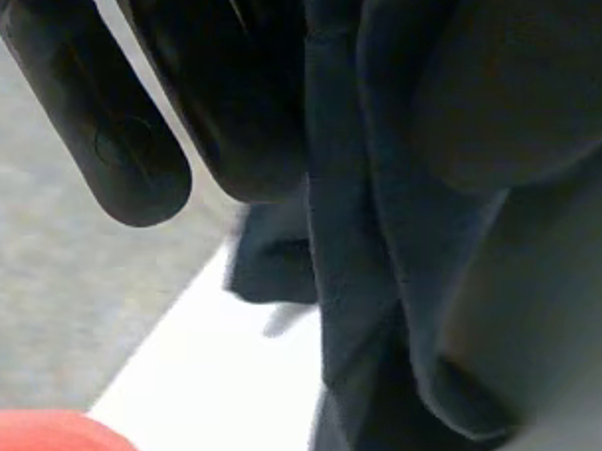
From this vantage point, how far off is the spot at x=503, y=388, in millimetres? Roughly 289 millimetres from the viewpoint.
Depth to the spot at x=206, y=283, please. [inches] The camera is 26.3 inches from the spot at x=206, y=283.
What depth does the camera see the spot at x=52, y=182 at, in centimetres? It's roughly 65.9 centimetres from the lens.
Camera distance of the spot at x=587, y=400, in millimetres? The camera is 256 millimetres from the spot at x=587, y=400.
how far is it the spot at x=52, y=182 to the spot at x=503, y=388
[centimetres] Best guess: 47.6 centimetres.
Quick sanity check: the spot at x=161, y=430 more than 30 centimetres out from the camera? Yes.
